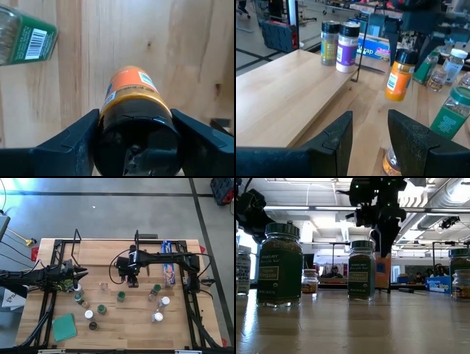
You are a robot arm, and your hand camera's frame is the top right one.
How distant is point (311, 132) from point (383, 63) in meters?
0.39

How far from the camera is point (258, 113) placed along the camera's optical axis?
0.823 ft

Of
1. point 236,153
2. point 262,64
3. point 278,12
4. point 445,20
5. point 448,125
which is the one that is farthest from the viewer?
point 278,12

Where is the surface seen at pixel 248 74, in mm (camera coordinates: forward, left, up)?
(338, 223, 29)

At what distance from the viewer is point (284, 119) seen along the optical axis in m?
0.25

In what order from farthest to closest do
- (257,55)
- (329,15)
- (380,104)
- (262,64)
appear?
(329,15) → (257,55) → (262,64) → (380,104)

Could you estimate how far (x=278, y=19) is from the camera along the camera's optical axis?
91.36 inches

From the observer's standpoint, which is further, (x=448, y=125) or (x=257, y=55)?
(x=257, y=55)

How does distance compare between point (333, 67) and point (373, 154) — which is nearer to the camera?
point (373, 154)

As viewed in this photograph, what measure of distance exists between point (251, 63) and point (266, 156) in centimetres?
233.1

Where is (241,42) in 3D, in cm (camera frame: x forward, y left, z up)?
(245.4, 172.0, 69.3)

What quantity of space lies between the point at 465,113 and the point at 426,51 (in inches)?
5.01

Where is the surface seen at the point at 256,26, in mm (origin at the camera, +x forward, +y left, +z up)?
(3149, 1913, 1219)

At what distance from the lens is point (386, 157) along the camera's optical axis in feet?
0.76

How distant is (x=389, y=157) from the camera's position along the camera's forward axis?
0.728 ft

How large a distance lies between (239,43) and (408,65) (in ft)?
9.36

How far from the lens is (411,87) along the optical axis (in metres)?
0.47

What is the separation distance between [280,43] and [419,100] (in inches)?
90.99

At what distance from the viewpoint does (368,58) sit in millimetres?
599

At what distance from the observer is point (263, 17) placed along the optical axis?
10.139 feet

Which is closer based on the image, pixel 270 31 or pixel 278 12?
pixel 270 31

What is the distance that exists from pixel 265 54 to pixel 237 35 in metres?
0.95

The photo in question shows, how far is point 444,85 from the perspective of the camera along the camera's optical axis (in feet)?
1.63
